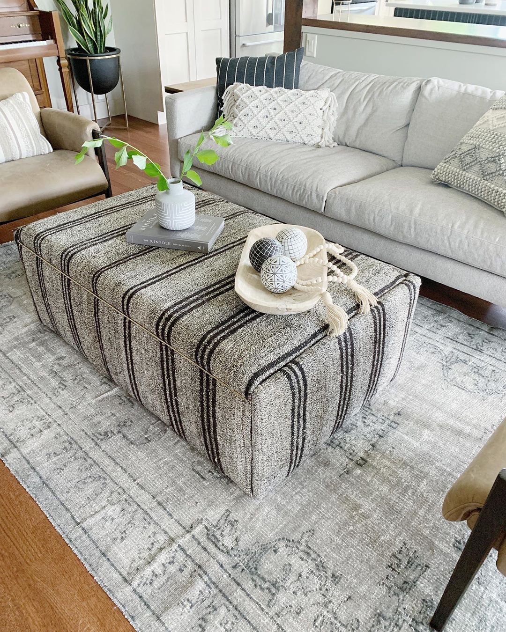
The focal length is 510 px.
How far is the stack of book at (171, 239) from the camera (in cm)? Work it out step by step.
Opposite edges: (133, 225), (219, 236)
Physical size ≈ 27.7 cm
Apparent size = sqrt((219 - 133)^2 + (236 - 225)^2) = 87 px
Distance = focal length * physical size / apparent size = 510 * 27.7 / 87 = 162.4 cm
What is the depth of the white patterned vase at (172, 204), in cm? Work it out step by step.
Opposite edges: (175, 178), (175, 230)
Physical size ≈ 16.7 cm
Apparent size = 230 - 178 = 52 px
Distance = focal length * physical size / apparent size = 510 * 16.7 / 52 = 163.8 cm
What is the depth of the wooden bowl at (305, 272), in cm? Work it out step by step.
Opposite edges: (236, 271), (327, 270)
Physical size ≈ 24.0 cm
Apparent size = sqrt((327 - 236)^2 + (271 - 270)^2) = 91 px
Distance = focal length * physical size / apparent size = 510 * 24.0 / 91 = 134.5 cm
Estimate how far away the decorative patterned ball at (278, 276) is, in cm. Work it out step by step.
Opposite edges: (278, 255), (278, 294)
Physical size ≈ 10.1 cm
Apparent size = 294 - 255 = 39 px
Distance = focal length * physical size / apparent size = 510 * 10.1 / 39 = 132.1 cm
